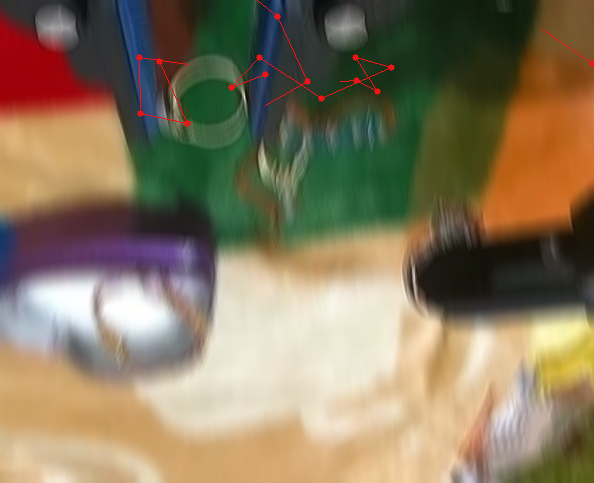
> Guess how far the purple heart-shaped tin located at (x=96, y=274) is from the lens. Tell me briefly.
Its depth is about 17.9 centimeters.
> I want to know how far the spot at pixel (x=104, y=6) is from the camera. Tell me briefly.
Maybe 7.2 centimeters.
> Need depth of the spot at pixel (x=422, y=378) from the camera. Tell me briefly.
Its depth is about 36.7 centimeters.
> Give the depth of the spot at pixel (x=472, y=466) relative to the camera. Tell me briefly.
Roughly 102.7 centimeters.
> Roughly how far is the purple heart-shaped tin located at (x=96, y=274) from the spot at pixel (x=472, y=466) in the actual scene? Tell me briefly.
My estimate is 107.3 centimeters.
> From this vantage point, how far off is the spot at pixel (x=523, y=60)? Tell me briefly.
18.2 centimeters.
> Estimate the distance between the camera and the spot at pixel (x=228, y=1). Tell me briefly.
Approximately 15.2 centimeters.
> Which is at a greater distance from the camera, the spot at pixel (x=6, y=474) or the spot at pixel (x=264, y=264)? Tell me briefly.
That's the spot at pixel (x=6, y=474).
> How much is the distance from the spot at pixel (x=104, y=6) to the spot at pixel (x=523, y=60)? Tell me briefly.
It's about 16.5 centimeters.
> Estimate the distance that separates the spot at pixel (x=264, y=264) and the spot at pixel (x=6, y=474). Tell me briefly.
49.3 centimeters or so.
